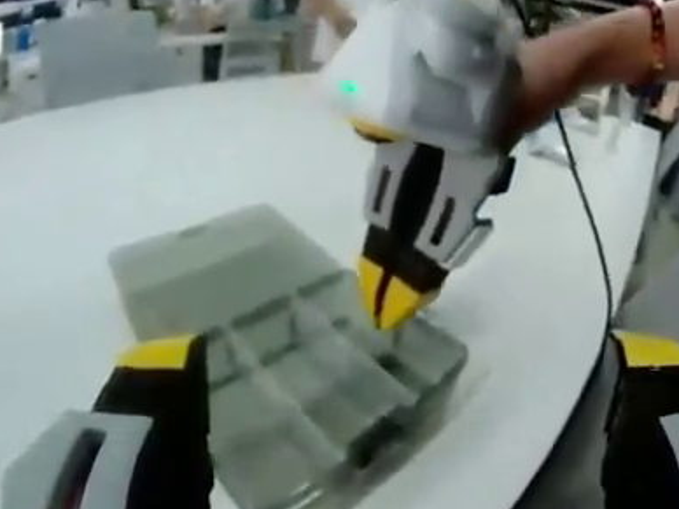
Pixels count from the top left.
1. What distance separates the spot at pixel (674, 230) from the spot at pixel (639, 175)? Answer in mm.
About 1795 mm, straight-line.
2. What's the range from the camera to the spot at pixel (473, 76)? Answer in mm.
Estimated at 115 mm.
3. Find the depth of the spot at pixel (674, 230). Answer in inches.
65.6 in.
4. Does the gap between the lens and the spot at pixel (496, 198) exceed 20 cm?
Yes
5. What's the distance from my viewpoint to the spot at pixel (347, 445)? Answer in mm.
Approximately 168 mm.
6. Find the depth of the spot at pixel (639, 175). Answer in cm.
Around 61.8 cm.
